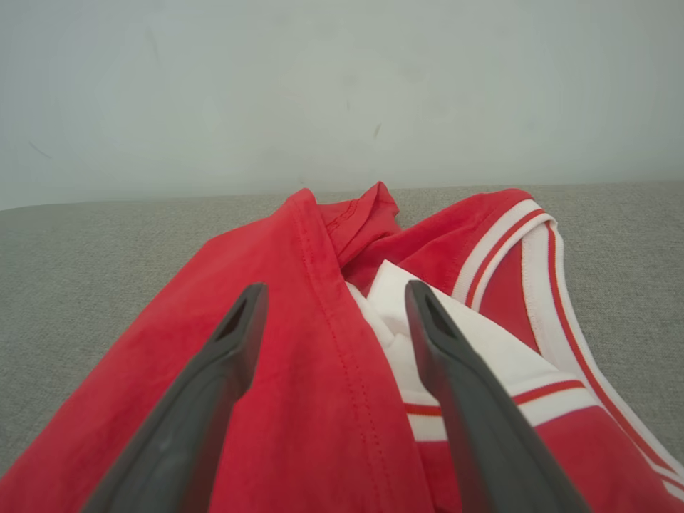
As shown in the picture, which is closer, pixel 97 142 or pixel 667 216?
pixel 667 216

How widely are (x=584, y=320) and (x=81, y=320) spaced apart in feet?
1.05

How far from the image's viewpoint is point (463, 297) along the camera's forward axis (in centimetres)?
17.9

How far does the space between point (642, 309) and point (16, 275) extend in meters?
0.47

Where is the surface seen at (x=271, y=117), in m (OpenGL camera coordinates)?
(-0.089, 0.176, -0.441)

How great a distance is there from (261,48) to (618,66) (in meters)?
0.37

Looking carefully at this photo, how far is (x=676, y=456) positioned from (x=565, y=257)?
120 millimetres

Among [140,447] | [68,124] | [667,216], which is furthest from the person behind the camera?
[68,124]

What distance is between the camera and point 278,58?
0.39 metres

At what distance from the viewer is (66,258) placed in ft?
1.01

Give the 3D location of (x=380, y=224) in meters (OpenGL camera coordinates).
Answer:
(0.024, 0.020, -0.214)

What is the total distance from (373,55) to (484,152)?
17.2cm

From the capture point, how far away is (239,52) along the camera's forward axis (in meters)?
0.40

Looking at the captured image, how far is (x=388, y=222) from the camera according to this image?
218 millimetres

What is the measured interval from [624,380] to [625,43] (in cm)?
33.8

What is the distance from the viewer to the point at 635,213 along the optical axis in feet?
0.83

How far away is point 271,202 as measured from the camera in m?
0.34

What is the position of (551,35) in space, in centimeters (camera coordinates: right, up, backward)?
(20.4, 21.5, -32.6)

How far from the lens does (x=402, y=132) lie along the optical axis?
42.2cm

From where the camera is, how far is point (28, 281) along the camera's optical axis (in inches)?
11.42

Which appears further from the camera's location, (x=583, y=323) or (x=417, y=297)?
(x=583, y=323)

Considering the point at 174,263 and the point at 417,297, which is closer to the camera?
the point at 417,297

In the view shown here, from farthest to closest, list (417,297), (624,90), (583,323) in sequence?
(624,90) → (583,323) → (417,297)
